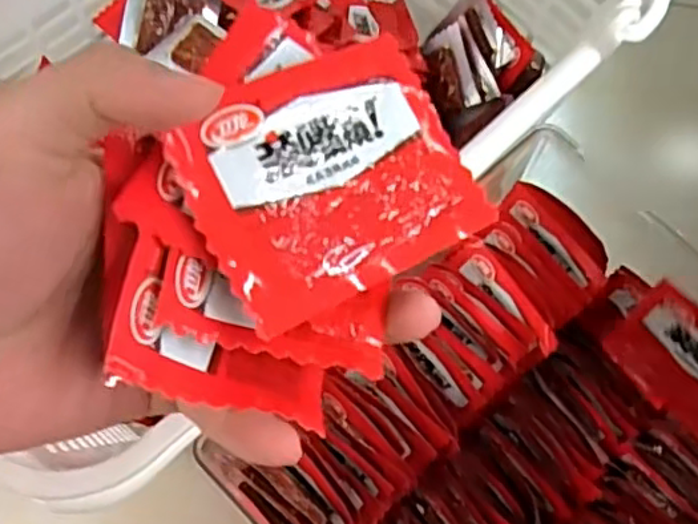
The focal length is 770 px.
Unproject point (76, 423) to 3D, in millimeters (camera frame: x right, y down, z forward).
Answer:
(-72, 43, 200)

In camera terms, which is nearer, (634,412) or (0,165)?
(0,165)

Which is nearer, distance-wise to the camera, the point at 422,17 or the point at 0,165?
the point at 0,165

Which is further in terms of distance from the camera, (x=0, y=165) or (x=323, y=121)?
(x=323, y=121)

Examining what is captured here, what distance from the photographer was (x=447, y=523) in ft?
1.353

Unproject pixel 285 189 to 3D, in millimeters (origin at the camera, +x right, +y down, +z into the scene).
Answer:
(-16, -18, 192)

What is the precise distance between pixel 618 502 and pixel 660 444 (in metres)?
0.040

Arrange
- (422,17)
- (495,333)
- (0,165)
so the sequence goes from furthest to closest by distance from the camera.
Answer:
(422,17)
(495,333)
(0,165)

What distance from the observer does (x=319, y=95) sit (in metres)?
0.200

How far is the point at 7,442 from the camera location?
196 millimetres

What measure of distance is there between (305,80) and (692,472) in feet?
1.133

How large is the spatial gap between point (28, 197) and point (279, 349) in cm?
6.9

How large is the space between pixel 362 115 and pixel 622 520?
1.045 feet

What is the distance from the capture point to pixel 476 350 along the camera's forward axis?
0.402 metres

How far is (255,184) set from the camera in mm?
189

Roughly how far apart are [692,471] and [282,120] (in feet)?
1.139

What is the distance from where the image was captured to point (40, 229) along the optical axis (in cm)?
18.2

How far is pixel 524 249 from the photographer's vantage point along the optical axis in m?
0.423

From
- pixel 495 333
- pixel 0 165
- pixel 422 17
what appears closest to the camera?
pixel 0 165

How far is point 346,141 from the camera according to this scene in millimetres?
201

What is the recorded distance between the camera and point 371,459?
14.88 inches

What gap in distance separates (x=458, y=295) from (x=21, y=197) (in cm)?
27.9

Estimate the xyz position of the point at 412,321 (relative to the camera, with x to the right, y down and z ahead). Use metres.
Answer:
(0.016, 0.015, 0.194)
